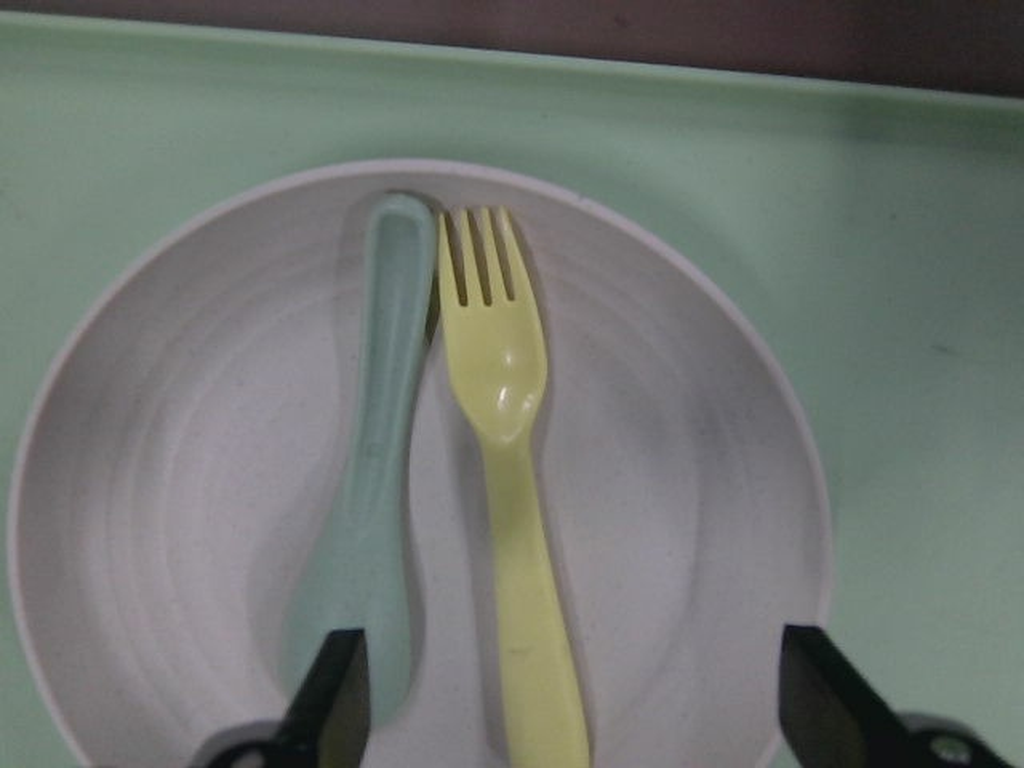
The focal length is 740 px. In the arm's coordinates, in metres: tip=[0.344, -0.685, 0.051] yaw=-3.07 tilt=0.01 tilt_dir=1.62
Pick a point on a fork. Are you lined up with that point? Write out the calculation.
Fork: pixel (516, 480)
Going straight down, the gripper lands at: (561, 586)
Error right in the picture ≈ -0.012 m
Error up in the picture ≈ 0.031 m
Picture right, in the arm's axes = (cos(yaw), sin(yaw)) = (cos(-3.07), sin(-3.07)) = (-0.997, -0.072)
Picture up, in the arm's axes = (-sin(yaw), cos(yaw)) = (0.072, -0.997)
Move = error right · picture right + error up · picture up = -0.012 · (-0.997, -0.072) + 0.031 · (0.072, -0.997) = (0.014, -0.030) m
Goal = tip + move = (0.344, -0.685) + (0.014, -0.030) = (0.358, -0.715) m
Length of the move = √(0.014² + (-0.030)²) = 0.033 m
Lined up (within 0.02 m)? 0.033 ≥ 0.02, so no
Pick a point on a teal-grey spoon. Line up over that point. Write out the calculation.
Teal-grey spoon: pixel (372, 480)
Going straight down, the gripper lands at: (561, 586)
Error right in the picture ≈ -0.050 m
Error up in the picture ≈ 0.030 m
Picture right, in the arm's axes = (cos(yaw), sin(yaw)) = (cos(-3.07), sin(-3.07)) = (-0.997, -0.072)
Picture up, in the arm's axes = (-sin(yaw), cos(yaw)) = (0.072, -0.997)
Move = error right · picture right + error up · picture up = -0.050 · (-0.997, -0.072) + 0.030 · (0.072, -0.997) = (0.052, -0.026) m
Goal = tip + move = (0.344, -0.685) + (0.052, -0.026) = (0.396, -0.711) m
Length of the move = √(0.052² + (-0.026)²) = 0.058 m
Lined up already (within 0.02 m)? 0.058 ≥ 0.02, so no
